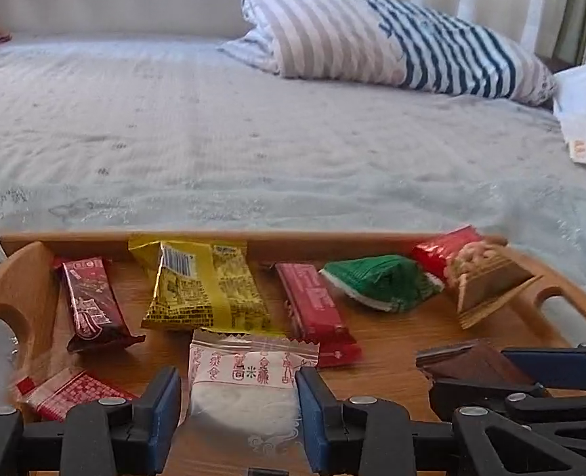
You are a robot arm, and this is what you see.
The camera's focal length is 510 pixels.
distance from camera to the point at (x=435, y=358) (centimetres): 22
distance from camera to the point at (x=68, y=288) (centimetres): 25
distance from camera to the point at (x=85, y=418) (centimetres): 9
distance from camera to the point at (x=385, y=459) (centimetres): 8
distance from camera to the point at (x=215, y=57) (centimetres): 114
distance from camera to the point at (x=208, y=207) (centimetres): 40
